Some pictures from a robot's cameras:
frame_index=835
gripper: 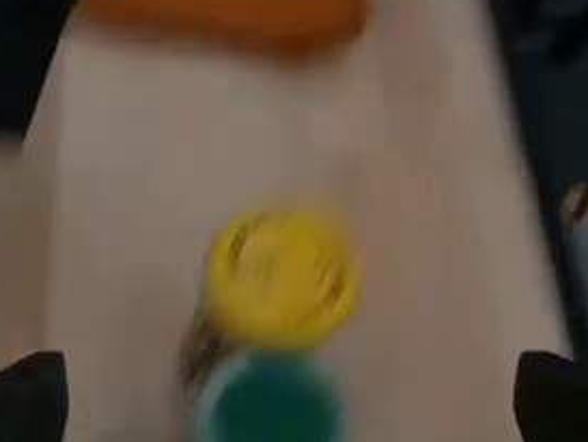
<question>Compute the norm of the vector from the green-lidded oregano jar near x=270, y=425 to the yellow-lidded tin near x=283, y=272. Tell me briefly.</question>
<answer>About 44 mm, straight-line.</answer>
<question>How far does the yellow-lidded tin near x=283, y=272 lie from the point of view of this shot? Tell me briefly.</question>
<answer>Somewhere near 201 mm.</answer>
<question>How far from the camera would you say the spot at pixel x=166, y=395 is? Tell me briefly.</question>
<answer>Maybe 283 mm.</answer>
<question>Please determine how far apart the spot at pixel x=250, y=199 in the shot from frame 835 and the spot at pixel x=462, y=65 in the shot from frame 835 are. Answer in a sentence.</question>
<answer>They're about 152 mm apart.</answer>
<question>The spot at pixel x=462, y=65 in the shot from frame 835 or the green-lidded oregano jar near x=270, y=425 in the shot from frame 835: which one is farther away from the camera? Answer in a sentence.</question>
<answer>The spot at pixel x=462, y=65 in the shot from frame 835, it's more distant.</answer>
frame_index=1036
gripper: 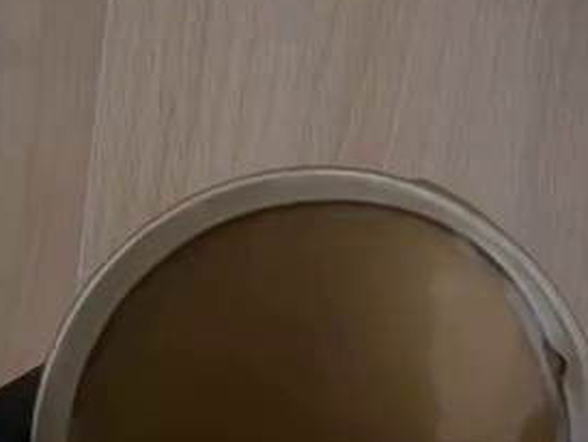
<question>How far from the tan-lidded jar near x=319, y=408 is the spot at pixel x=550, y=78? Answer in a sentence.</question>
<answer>I get 140 mm.</answer>
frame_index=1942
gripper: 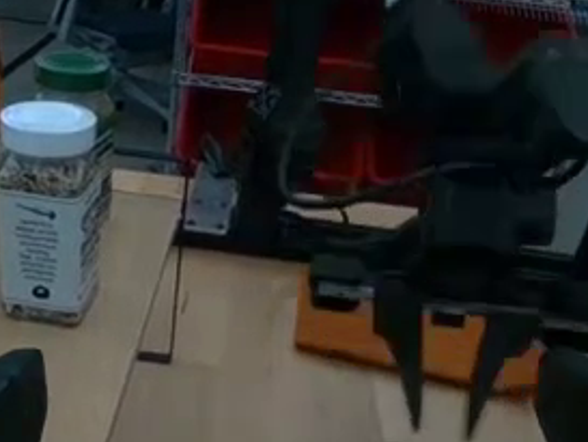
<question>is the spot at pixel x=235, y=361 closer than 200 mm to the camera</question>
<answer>Nope.</answer>
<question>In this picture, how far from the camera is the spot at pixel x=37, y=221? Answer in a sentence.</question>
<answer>The camera is 321 mm from the spot at pixel x=37, y=221.</answer>
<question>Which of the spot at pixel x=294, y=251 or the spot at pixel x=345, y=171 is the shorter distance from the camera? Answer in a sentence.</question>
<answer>The spot at pixel x=294, y=251 is the nearer one.</answer>
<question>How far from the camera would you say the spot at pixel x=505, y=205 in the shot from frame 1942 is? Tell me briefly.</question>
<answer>401 mm, roughly.</answer>
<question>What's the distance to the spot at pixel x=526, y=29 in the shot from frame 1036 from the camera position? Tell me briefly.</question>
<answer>Approximately 184 mm.</answer>
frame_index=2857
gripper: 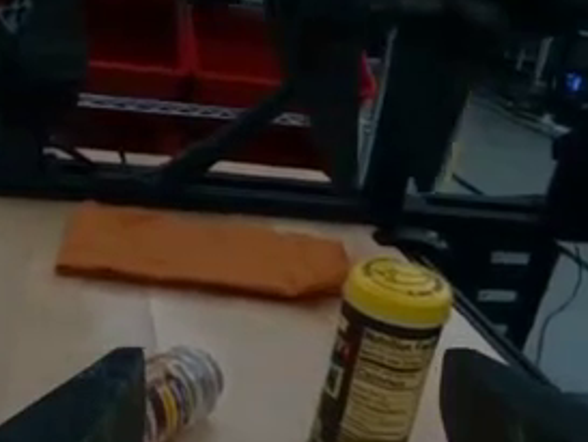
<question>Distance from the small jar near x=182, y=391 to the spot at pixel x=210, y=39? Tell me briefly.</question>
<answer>Looks like 1927 mm.</answer>
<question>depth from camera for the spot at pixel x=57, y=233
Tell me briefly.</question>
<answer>Close to 573 mm.</answer>
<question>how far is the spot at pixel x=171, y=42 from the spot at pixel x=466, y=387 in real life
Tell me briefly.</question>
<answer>Estimated: 2085 mm.</answer>
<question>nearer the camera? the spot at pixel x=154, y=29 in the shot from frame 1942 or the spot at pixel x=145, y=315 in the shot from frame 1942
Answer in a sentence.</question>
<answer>The spot at pixel x=145, y=315 in the shot from frame 1942 is closer to the camera.</answer>
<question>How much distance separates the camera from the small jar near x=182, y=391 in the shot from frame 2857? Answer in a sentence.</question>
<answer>That's 339 mm.</answer>
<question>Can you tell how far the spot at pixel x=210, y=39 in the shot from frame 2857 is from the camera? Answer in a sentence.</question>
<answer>It's 2147 mm away.</answer>
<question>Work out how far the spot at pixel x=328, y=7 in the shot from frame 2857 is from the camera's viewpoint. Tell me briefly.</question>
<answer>About 280 mm.</answer>
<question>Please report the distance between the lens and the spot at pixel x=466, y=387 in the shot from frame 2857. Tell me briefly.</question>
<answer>Roughly 98 mm from the viewpoint.</answer>
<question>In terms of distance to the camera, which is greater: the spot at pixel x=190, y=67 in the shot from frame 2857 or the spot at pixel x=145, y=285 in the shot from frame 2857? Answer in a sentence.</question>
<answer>The spot at pixel x=190, y=67 in the shot from frame 2857 lies farther out.</answer>
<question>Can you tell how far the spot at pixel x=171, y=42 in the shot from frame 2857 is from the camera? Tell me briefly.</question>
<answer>Roughly 2071 mm.</answer>
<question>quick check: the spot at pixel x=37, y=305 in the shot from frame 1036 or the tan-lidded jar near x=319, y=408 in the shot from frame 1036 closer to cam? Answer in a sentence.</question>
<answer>The nearer one is the tan-lidded jar near x=319, y=408 in the shot from frame 1036.</answer>
